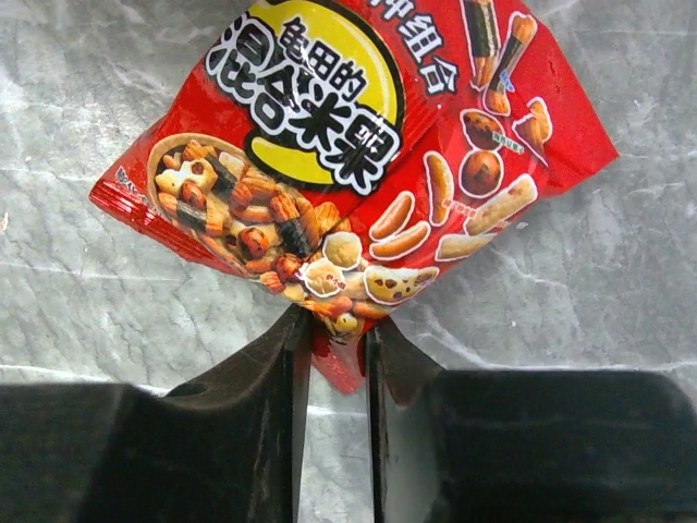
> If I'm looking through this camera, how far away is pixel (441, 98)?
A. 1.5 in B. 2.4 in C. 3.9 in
C
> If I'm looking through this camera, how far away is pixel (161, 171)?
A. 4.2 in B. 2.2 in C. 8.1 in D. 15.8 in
A
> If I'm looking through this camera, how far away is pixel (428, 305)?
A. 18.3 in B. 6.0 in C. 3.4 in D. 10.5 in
B
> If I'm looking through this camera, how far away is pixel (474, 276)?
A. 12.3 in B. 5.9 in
B
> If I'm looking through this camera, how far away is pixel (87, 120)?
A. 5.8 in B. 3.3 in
A
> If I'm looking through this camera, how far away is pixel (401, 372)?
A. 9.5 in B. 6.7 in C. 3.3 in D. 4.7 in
C
